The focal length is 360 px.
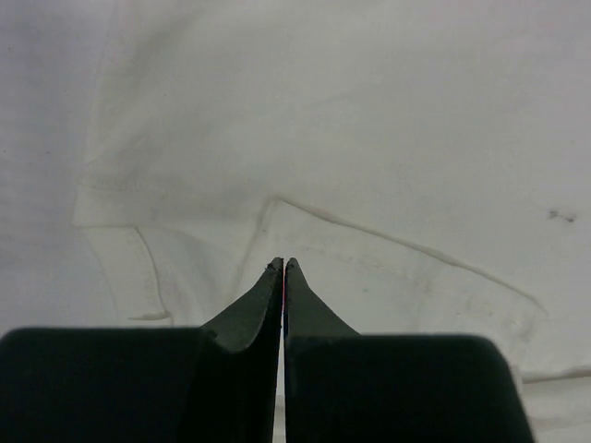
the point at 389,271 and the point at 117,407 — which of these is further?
the point at 389,271

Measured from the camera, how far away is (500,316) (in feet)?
0.710

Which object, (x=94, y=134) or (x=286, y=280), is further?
(x=94, y=134)

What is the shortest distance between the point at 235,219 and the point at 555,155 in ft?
0.559

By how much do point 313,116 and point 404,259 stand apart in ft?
0.309

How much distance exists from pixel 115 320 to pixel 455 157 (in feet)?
0.700

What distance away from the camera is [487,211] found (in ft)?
0.641

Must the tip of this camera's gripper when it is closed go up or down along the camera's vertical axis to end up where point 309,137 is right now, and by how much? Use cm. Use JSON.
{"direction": "up", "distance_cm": 6.8}

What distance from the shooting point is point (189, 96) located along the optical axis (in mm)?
171

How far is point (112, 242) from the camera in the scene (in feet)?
0.644

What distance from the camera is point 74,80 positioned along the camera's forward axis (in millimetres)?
167

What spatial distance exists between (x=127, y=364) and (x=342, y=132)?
16.2 centimetres

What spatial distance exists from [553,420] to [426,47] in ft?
0.865

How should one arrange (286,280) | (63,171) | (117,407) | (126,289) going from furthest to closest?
1. (126,289)
2. (63,171)
3. (286,280)
4. (117,407)

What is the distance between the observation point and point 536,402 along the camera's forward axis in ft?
0.796

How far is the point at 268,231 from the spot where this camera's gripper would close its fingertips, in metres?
0.053

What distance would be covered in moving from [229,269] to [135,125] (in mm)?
89

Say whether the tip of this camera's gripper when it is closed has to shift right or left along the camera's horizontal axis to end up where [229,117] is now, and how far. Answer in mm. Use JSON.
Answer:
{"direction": "left", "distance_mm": 27}

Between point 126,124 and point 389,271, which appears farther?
point 389,271

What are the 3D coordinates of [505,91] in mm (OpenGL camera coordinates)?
(99, 65, -173)

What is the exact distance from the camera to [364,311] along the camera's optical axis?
0.213 metres

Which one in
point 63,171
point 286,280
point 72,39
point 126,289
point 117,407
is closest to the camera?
point 117,407

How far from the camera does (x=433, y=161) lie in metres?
0.185

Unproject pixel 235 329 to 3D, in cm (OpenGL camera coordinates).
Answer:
(-1.5, -2.4, -8.2)

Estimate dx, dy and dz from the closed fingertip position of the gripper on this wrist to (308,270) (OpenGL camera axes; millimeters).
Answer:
(12, -2, -56)

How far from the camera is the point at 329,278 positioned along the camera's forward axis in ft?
0.676

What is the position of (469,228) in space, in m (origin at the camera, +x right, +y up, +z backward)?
(0.093, -0.002, -0.198)
